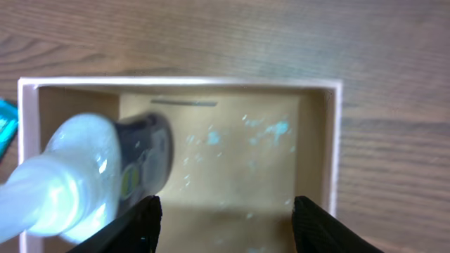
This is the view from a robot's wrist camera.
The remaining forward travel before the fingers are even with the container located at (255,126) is 12.8 centimetres.
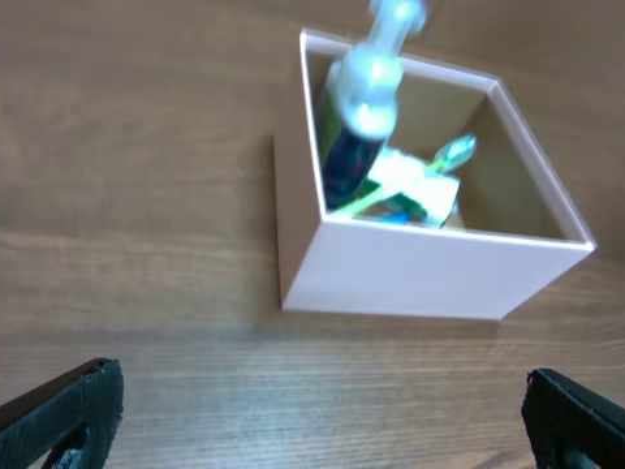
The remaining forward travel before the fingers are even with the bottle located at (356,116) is 22.0 centimetres.
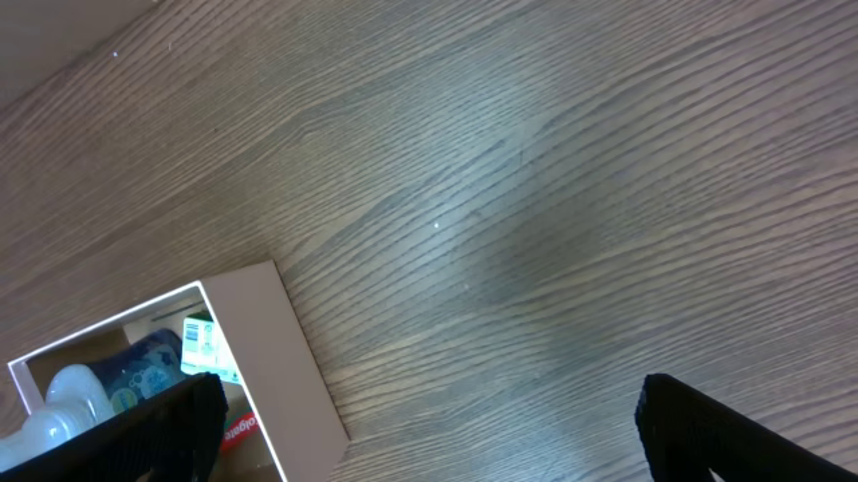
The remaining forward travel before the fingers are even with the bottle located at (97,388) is 17.9 centimetres.
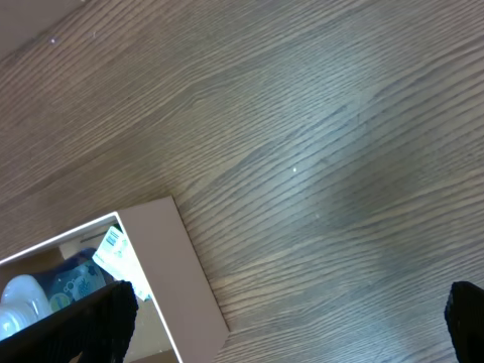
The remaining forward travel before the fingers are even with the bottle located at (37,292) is 17.8 centimetres.
